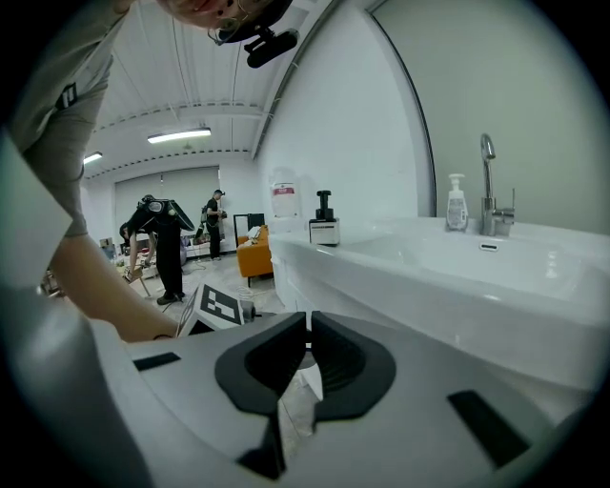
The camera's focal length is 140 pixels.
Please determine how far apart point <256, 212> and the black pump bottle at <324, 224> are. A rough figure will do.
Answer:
About 370 cm
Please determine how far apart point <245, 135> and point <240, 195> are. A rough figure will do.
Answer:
About 146 cm
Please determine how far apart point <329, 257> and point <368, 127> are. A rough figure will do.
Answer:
About 76 cm
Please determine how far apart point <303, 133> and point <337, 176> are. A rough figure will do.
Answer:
About 69 cm
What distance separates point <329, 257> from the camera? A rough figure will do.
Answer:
About 18 cm
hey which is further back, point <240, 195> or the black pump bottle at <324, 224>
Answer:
Point <240, 195>
